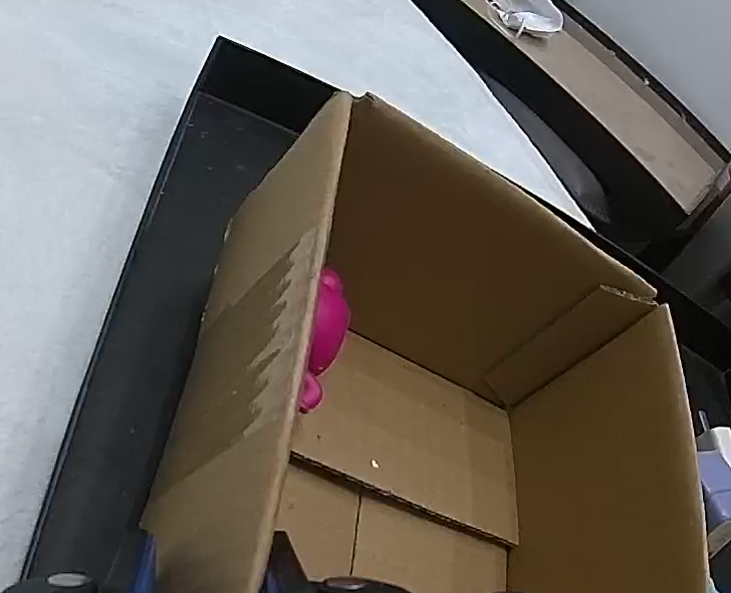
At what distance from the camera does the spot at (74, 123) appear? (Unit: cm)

approx. 31.9cm

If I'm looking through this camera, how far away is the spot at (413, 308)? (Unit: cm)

approx. 29.6cm

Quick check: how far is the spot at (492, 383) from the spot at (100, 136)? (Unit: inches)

approx. 8.1in

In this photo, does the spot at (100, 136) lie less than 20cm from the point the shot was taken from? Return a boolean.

false

